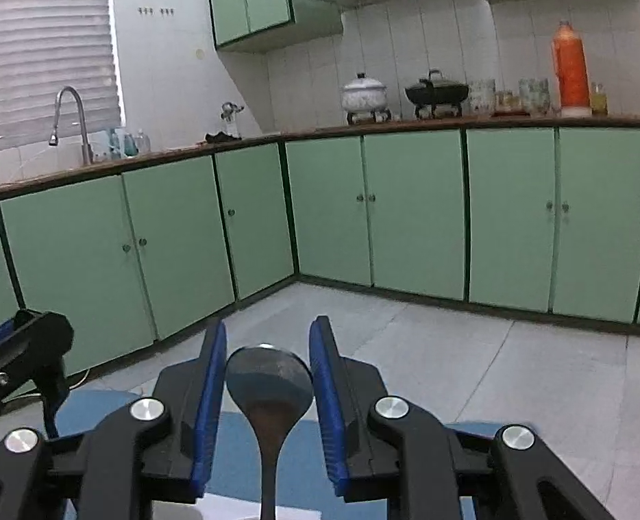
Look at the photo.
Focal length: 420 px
camera depth of point <237, 79> ... 246 centimetres
point <552, 257> distance from point <175, 260> ... 149 centimetres
point <552, 257> distance from viewpoint ... 142 centimetres
point <175, 260> compared to point <299, 89>, nearer ... point <175, 260>
